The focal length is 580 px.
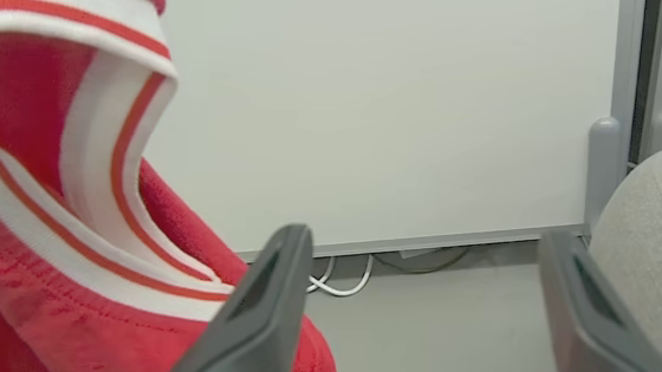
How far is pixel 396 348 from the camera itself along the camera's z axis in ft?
2.460

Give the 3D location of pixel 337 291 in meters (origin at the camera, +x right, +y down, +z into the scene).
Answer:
(0.010, 0.160, 0.878)

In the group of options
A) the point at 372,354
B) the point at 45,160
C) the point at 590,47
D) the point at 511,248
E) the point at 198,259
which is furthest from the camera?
the point at 511,248

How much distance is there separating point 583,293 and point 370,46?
25.20 inches

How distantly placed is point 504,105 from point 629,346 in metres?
0.671

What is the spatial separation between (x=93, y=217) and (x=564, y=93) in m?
0.631

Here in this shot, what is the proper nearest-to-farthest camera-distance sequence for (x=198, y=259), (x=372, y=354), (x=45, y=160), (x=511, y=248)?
(x=45, y=160) < (x=198, y=259) < (x=372, y=354) < (x=511, y=248)

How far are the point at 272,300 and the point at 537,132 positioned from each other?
0.690 meters

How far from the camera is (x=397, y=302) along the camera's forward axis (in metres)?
0.829

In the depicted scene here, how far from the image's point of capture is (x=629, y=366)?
67 millimetres

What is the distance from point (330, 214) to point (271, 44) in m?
0.243

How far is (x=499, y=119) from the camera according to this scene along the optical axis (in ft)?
2.348

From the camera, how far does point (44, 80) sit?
0.158 meters

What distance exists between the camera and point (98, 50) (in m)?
0.147

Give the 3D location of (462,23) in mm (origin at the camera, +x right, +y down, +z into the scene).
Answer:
(152, -189, 665)

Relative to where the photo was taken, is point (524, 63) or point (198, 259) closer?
point (198, 259)

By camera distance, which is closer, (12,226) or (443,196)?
(12,226)

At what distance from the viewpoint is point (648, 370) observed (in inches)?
2.59

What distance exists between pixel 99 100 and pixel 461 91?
1.956 ft

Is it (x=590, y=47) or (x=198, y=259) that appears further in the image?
(x=590, y=47)

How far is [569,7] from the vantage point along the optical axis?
0.636m

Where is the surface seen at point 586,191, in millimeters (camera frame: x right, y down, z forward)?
(348, 7, 747)

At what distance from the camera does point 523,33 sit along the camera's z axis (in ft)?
2.161
